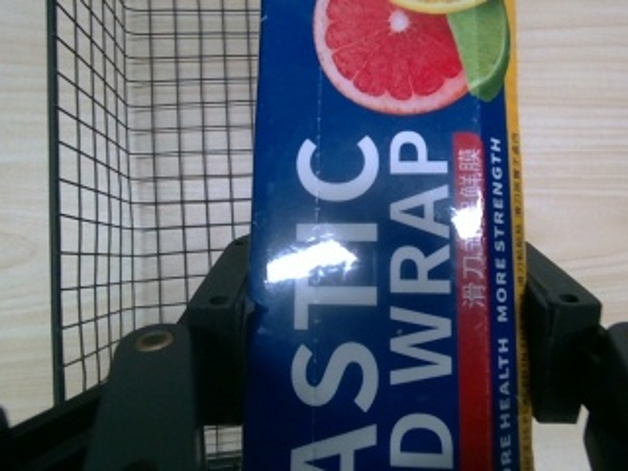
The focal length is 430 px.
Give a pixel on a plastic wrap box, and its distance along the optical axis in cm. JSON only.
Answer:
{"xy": [379, 244], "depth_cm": 7.7}

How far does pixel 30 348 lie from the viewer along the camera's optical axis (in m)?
0.21

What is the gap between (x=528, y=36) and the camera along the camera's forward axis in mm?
244

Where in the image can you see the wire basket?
[154, 146]

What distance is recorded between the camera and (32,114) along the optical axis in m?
0.22

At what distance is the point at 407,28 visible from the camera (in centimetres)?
8.1

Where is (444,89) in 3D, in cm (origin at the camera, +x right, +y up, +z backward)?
(2.5, 2.8, -7.9)

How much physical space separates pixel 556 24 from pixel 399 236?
248 mm

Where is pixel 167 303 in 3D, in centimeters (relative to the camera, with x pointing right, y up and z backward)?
(-7.4, -3.5, -22.1)

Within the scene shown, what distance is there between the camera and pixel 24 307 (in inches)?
8.47

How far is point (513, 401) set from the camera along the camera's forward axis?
0.07 metres

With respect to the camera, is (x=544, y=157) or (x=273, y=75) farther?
(x=544, y=157)

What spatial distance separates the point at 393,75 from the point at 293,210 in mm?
32

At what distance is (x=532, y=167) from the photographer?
23.9 cm

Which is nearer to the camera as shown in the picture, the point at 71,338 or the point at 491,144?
the point at 491,144

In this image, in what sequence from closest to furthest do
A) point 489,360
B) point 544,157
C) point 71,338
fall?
point 489,360, point 71,338, point 544,157

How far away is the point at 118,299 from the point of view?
0.22m

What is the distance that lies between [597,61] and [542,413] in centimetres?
25.7

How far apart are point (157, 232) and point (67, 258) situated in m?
0.05
